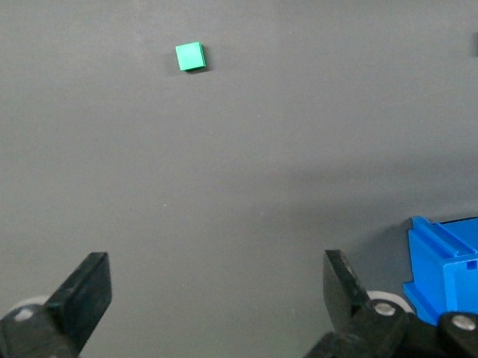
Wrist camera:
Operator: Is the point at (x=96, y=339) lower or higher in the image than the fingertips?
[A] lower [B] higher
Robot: A
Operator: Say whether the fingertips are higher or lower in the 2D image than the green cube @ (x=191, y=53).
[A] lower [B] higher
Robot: A
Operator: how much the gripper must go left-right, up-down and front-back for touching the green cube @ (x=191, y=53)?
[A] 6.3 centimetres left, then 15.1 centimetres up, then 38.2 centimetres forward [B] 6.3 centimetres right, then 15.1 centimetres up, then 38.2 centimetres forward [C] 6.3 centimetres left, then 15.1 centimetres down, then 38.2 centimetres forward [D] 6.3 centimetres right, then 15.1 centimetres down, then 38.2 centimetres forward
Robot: A
